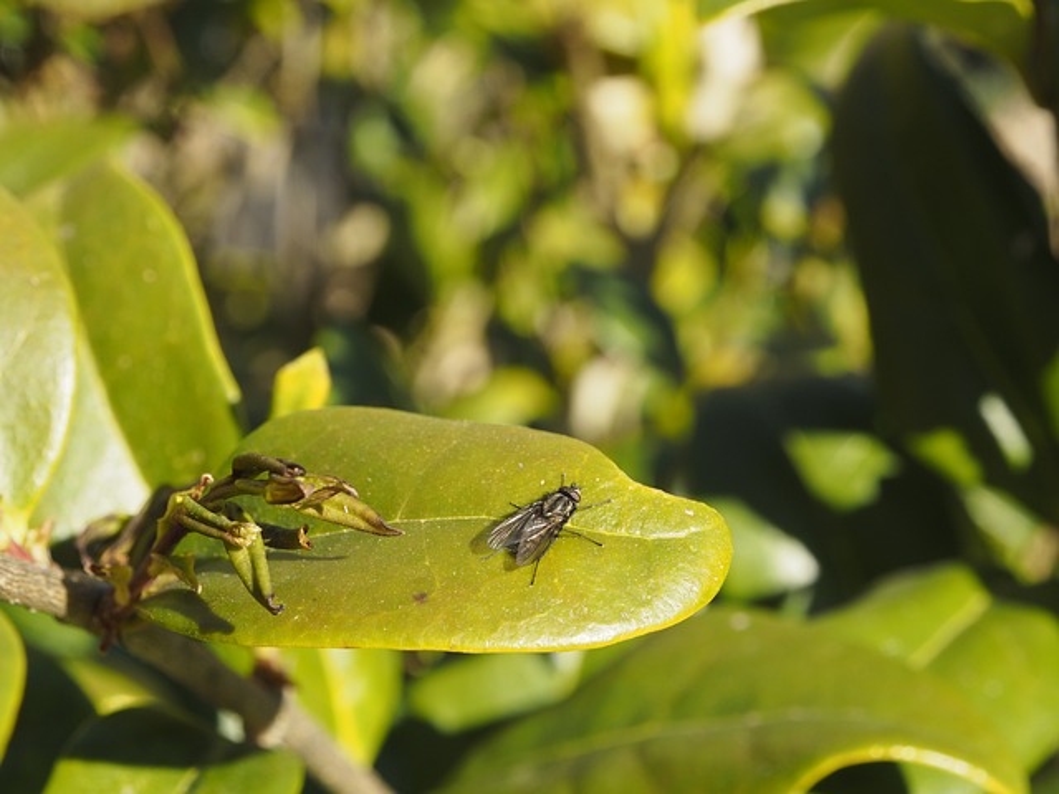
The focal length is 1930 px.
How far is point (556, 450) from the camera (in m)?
0.146
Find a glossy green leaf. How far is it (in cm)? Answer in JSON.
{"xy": [457, 553], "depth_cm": 14.3}
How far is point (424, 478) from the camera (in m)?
0.149
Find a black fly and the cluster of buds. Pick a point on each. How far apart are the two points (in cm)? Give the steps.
Black fly: pixel (538, 526), depth ~ 14.1 cm
Cluster of buds: pixel (227, 526), depth ~ 13.8 cm
Difference across the image ~ 2.2 cm
Depth difference = 14.1 - 13.8 = 0.3 cm
Straight-line distance = sqrt(difference across the image**2 + depth difference**2) = sqrt(2.2**2 + 0.3**2) = 2.2 cm
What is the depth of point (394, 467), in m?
0.151
